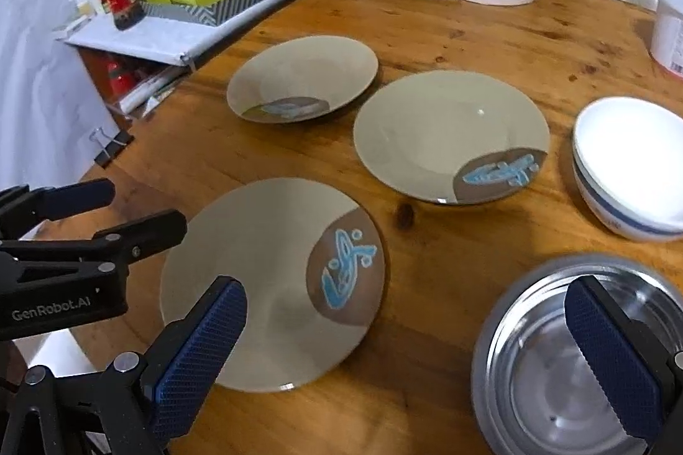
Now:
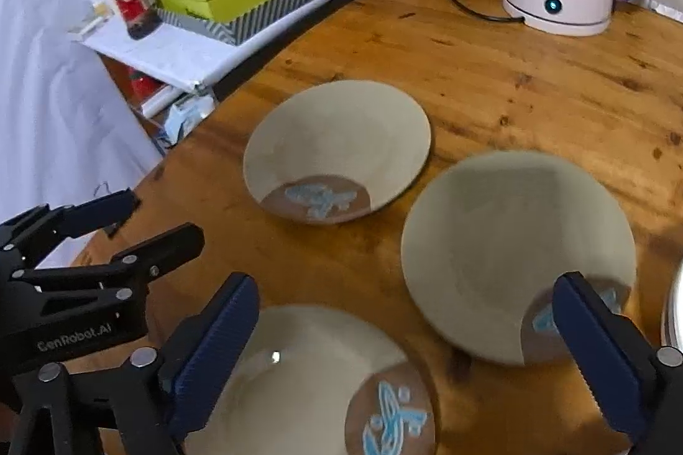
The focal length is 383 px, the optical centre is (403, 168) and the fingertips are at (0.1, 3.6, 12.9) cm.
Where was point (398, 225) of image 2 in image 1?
[350, 125]
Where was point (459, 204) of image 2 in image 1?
[400, 104]
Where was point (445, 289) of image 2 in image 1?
[391, 159]
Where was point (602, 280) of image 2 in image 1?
[521, 149]
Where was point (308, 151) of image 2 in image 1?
[278, 85]
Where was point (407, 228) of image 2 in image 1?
[357, 123]
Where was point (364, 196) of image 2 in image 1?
[324, 104]
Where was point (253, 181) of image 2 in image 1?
[234, 103]
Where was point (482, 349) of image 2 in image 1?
[423, 195]
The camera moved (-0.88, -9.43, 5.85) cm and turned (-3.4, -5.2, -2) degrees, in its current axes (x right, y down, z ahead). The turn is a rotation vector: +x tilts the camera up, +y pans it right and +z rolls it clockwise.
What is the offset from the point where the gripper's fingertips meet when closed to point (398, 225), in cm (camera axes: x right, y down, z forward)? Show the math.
In image 1: (350, 125)
Lens distortion: small
Corrected for the turn = (350, 125) rotated by (3.4, 5.2, 2) degrees = (387, 101)
Parallax in y = 101 - 225 = -124 px
Pixels from centre = 101 - 168 = -67 px
Depth = (focal length * move down - pixels from centre * move ahead) / parallax = (383 * (-9.43) - (-67) * 5.85) / (-124) = (-3611.69 - (-391.95)) / (-124) = -3219.74 / (-124) = 26.0 cm
Right of the camera = (x - centre x) * depth / focal length = (398 - 403) * 26.0 / 383 = -0.3 cm
Down from the camera = (y - centre y) * depth / focal length = (225 - 168) * 26.0 / 383 = 3.9 cm
From the fingertips = (right, down, depth) - fingertips = (-0.3, 3.9, 26.0) - (0.1, 3.6, 12.9) = (-0.4, 0.3, 13.1) cm
Between the fingers? no
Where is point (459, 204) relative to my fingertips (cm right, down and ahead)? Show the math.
In image 1: (400, 104)
Lens distortion: small
Corrected for the turn = (400, 104) rotated by (3.4, 5.2, 2) degrees = (438, 81)
Parallax in y = 81 - 204 = -123 px
Pixels from centre = 81 - 168 = -87 px
Depth = (focal length * move down - pixels from centre * move ahead) / parallax = (383 * (-9.43) - (-87) * 5.85) / (-123) = (-3611.69 - (-508.95)) / (-123) = -3102.74 / (-123) = 25.2 cm
Right of the camera = (x - centre x) * depth / focal length = (459 - 403) * 25.2 / 383 = 3.7 cm
Down from the camera = (y - centre y) * depth / focal length = (204 - 168) * 25.2 / 383 = 2.4 cm
From the fingertips = (right, down, depth) - fingertips = (3.7, 2.4, 25.2) - (0.1, 3.6, 12.9) = (3.6, -1.2, 12.3) cm
Between the fingers? no
